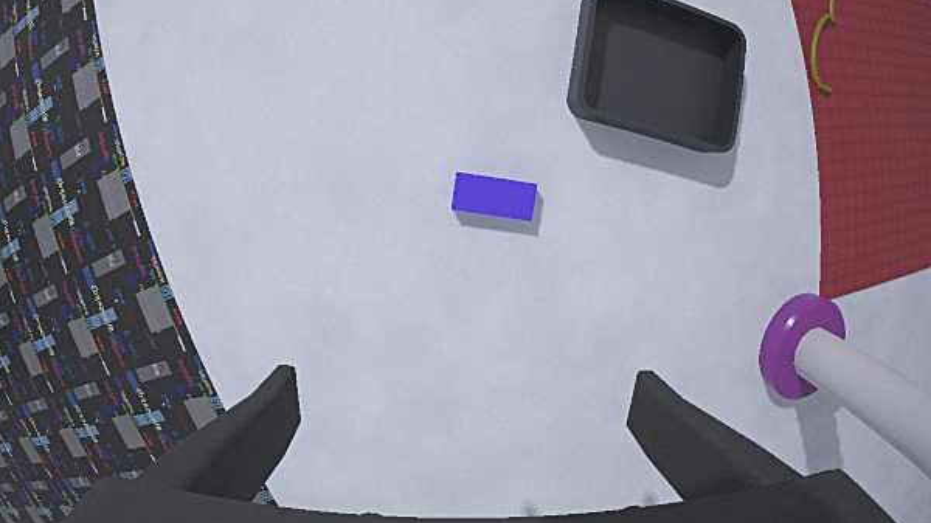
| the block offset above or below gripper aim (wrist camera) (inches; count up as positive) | 1.4 |
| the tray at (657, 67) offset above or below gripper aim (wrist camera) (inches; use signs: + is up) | 5.0 |
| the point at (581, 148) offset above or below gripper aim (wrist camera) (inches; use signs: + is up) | 2.6 |
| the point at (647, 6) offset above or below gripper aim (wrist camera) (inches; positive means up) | 6.6 |
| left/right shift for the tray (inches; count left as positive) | -5.5 |
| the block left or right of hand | right |
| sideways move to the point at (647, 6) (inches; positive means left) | -5.2 |
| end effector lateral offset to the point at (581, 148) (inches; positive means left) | -3.4 |
